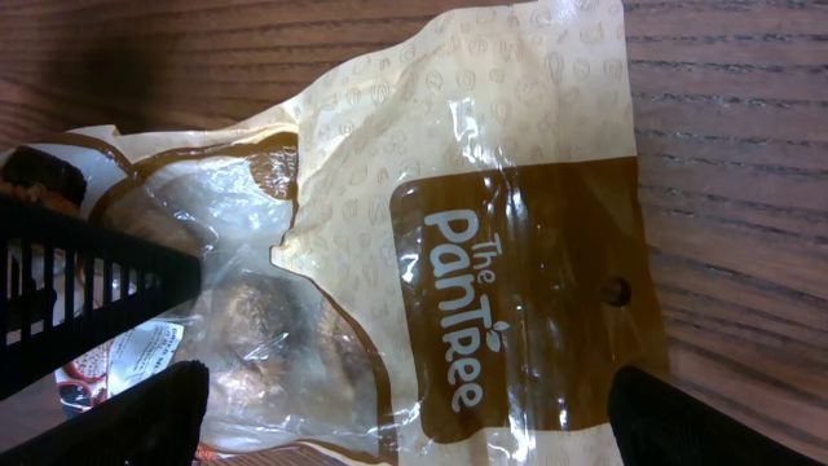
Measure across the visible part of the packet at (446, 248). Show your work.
Actual size ≈ 14.6 cm
Opposite edges: (204, 280), (640, 223)
Size in pixels = √((640 - 204)² + (280 - 223)²) = 440 px
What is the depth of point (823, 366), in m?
0.10
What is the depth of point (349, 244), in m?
0.13
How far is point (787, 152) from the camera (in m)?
0.10
